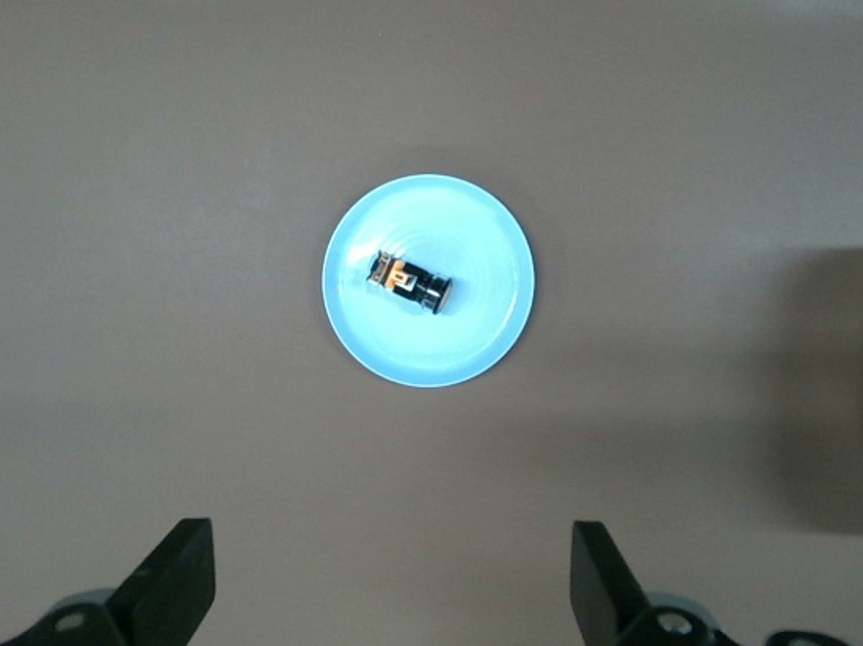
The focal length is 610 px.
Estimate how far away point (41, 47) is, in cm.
55.7
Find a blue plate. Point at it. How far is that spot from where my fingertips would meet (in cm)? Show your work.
Where the fingertips would meet: pixel (392, 554), depth: about 16.4 cm
Blue plate: pixel (441, 223), depth: about 54.1 cm
Ahead = object depth - fingertip depth = 54.1 - 16.4 = 37.7 cm
Right of the fingertips: about 2.0 cm
Down from the fingertips: about -15.2 cm
Straight-line distance = sqrt(ahead^2 + right^2 + down^2) = sqrt(37.7^2 + 2.0^2 + (-15.2)^2) = 40.7 cm
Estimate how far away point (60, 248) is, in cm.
56.7
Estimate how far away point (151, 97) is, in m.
0.554
